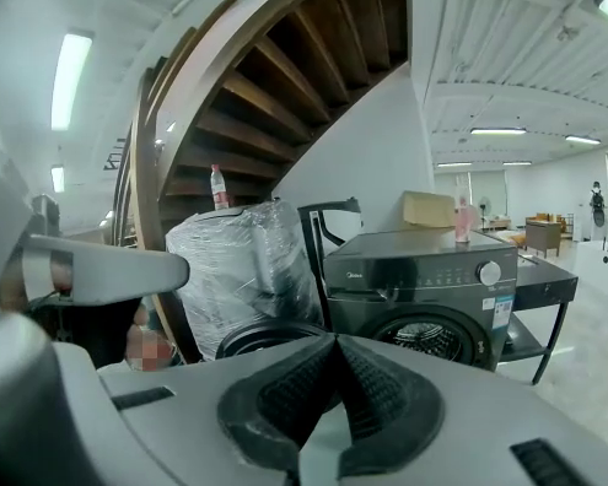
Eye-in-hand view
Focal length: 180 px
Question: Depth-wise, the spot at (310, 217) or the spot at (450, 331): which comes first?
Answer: I'd say the spot at (450, 331).

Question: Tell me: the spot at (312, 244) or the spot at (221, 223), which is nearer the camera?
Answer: Pretty sure it's the spot at (221, 223).

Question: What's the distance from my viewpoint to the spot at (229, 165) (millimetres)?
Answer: Looks like 1462 millimetres.

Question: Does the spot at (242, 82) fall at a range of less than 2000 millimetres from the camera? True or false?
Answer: true

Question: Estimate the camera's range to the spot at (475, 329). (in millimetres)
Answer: The camera is 378 millimetres from the spot at (475, 329).

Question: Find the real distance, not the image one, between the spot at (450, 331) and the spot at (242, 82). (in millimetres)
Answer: Around 1606 millimetres.

